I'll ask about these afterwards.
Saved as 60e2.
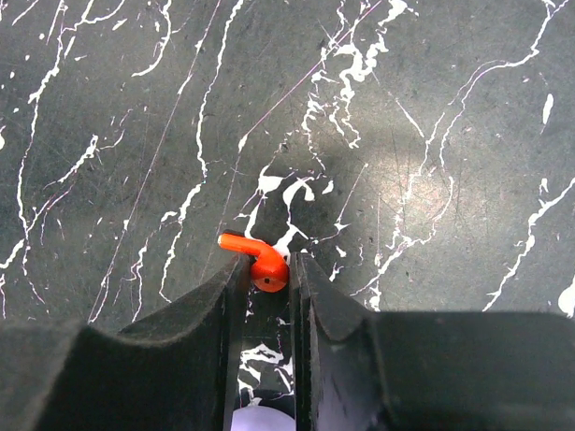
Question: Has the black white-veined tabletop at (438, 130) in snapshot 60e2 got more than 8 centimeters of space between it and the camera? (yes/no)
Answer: Yes

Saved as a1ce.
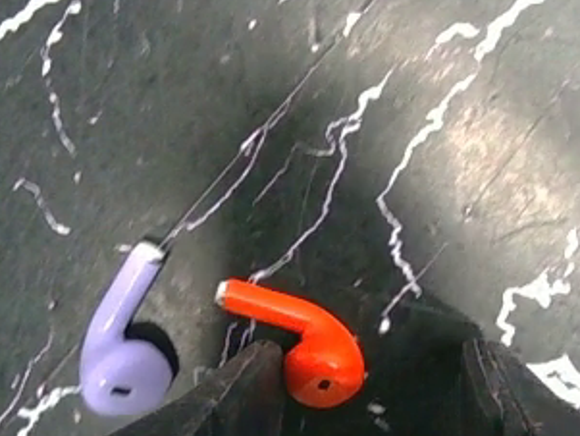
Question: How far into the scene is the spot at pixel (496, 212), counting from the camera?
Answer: 14.7 centimeters

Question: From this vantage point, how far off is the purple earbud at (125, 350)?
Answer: 14.7 centimeters

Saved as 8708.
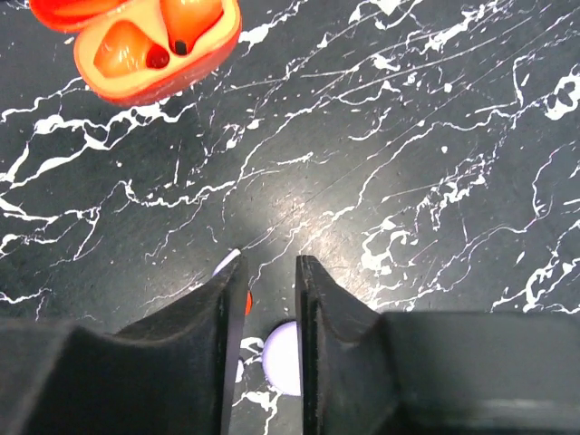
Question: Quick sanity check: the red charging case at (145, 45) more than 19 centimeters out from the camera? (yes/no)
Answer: No

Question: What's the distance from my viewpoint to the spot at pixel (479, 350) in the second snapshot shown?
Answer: 13.2 centimeters

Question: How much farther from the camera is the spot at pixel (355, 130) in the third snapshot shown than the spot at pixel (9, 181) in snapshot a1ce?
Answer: 11.5 centimeters

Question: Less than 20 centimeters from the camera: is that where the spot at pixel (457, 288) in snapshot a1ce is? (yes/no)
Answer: Yes

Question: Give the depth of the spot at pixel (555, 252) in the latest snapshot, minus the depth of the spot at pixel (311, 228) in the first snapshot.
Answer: 12.5 centimeters

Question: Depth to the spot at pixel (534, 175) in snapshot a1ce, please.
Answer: 14.6 centimeters

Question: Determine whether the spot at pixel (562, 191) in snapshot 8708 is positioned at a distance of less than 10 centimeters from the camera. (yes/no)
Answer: No

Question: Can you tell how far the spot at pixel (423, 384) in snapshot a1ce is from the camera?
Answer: 15.2 centimeters

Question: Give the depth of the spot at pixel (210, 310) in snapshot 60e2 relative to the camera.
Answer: 8.4 centimeters

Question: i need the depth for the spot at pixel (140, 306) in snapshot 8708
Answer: 25.3 centimeters

